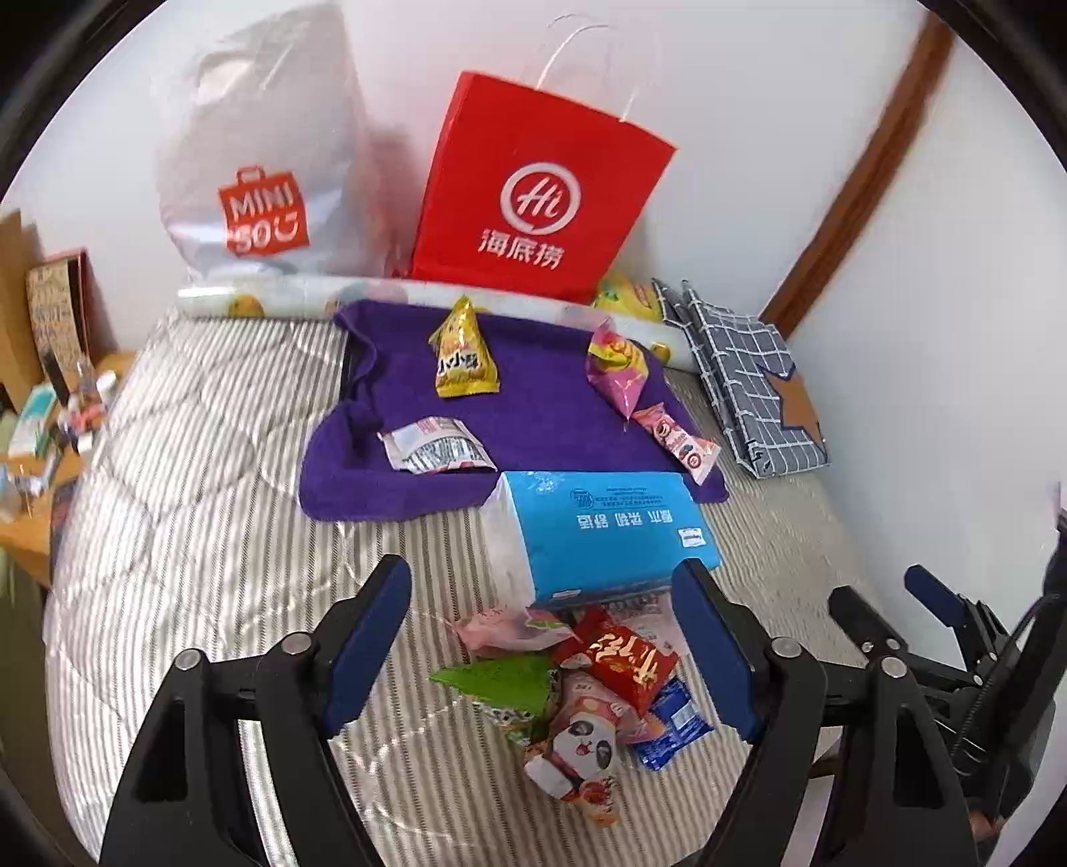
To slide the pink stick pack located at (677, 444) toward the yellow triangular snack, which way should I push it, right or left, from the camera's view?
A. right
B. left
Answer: B
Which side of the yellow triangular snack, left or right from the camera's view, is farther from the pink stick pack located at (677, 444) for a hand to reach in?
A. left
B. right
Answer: A
